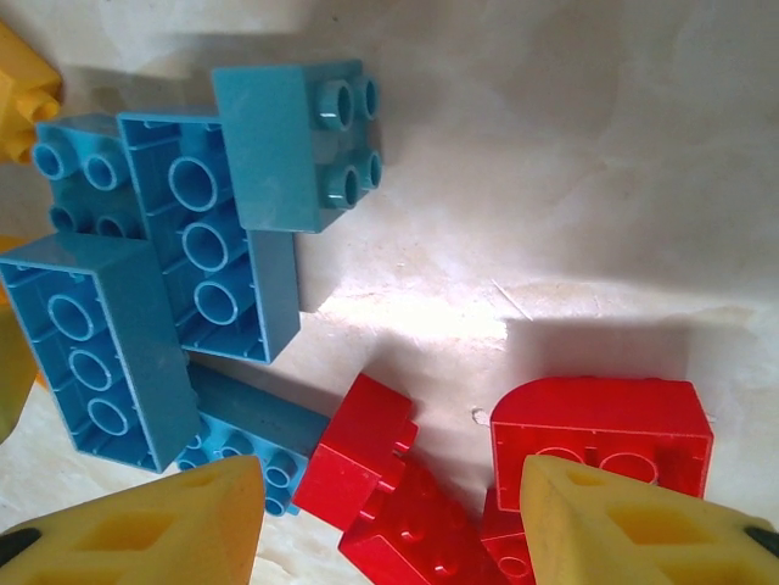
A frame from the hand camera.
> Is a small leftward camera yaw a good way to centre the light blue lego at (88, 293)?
Yes
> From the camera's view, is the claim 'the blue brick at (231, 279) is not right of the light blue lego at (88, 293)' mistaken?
Yes
